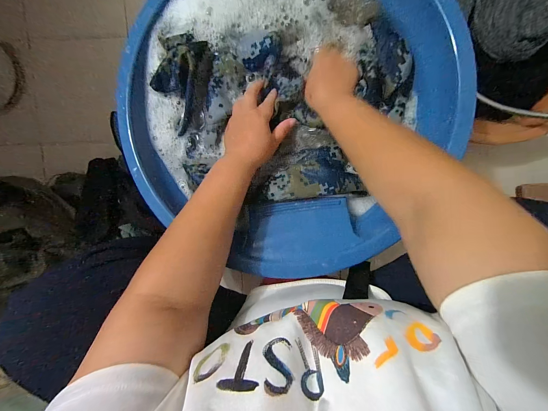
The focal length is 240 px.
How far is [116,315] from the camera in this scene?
230 mm

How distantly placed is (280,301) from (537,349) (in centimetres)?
23.2

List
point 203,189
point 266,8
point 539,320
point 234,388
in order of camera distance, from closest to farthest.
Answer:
point 539,320 < point 234,388 < point 203,189 < point 266,8

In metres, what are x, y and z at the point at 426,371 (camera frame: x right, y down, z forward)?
(0.100, 0.109, 0.157)

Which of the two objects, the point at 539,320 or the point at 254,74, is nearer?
the point at 539,320

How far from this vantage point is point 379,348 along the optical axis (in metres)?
0.17

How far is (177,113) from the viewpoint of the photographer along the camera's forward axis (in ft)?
1.27

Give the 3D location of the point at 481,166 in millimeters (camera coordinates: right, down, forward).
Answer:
(682, -129, 785)

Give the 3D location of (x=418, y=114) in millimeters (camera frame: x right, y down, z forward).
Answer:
(220, -138, 364)

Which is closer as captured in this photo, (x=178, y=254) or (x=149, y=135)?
(x=178, y=254)

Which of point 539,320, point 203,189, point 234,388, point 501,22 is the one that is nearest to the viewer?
point 539,320

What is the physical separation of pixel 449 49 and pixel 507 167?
677 mm

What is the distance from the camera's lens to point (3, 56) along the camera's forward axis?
1.539 feet

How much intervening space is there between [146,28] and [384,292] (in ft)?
1.70

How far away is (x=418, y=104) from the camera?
362 millimetres

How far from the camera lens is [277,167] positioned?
0.38 metres

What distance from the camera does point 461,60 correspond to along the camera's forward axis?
0.993 ft

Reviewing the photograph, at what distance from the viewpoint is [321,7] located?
14.01 inches

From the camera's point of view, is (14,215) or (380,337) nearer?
(380,337)

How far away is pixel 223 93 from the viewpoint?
1.229 feet

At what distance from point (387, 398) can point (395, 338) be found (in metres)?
0.04

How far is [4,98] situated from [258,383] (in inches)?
27.35

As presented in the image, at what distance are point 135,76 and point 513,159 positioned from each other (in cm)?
101.9
